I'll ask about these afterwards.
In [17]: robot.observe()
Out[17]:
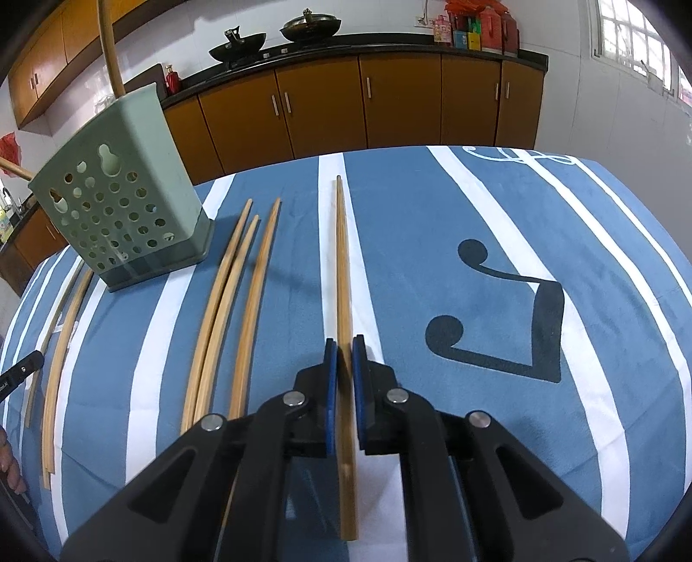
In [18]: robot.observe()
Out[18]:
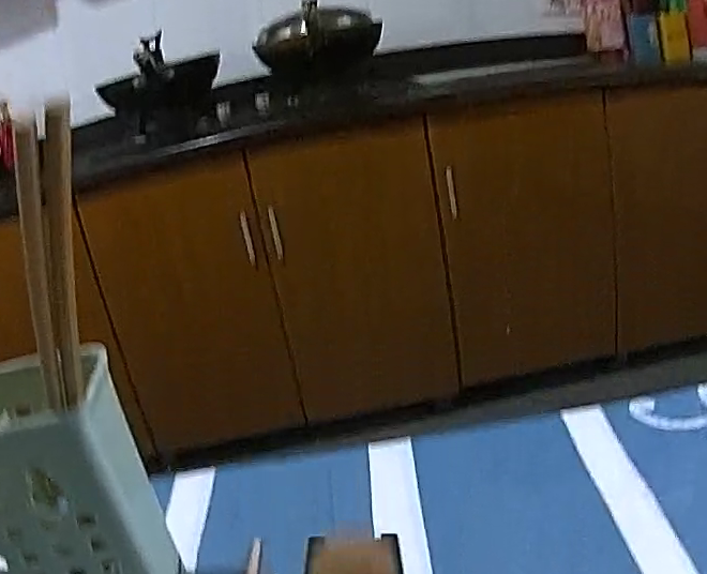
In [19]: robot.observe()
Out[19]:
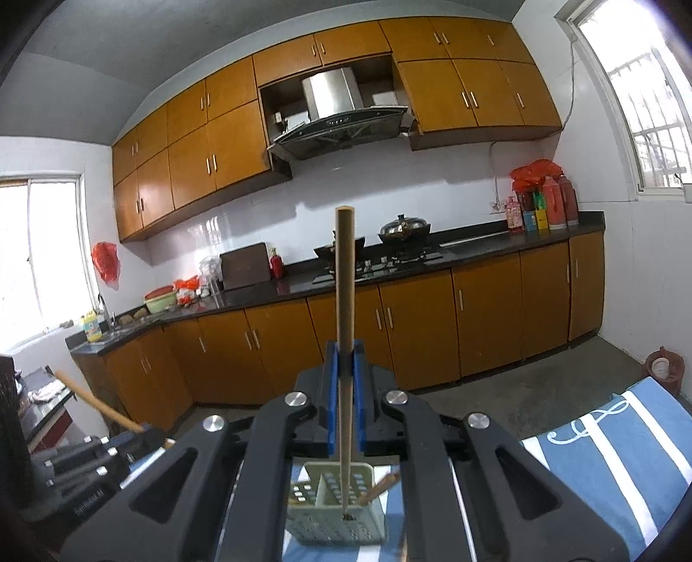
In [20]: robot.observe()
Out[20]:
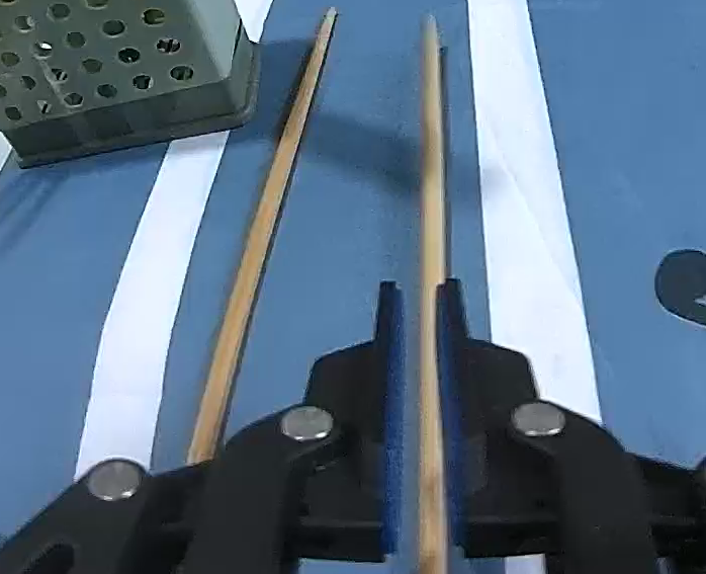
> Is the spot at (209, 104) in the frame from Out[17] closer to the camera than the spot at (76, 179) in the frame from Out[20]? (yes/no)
no
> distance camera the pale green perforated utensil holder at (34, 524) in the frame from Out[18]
24.4 cm
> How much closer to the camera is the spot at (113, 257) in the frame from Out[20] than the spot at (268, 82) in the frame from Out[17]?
67.9 cm
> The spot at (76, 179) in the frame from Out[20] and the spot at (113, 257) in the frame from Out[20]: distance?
5.7 cm
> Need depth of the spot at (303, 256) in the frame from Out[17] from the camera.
18.1 cm
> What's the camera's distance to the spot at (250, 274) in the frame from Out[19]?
193.5 cm
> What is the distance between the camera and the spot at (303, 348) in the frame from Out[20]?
19.4 cm
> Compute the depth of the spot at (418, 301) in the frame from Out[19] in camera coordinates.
131.8 cm
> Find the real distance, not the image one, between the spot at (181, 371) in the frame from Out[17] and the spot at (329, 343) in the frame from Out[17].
9.6 cm
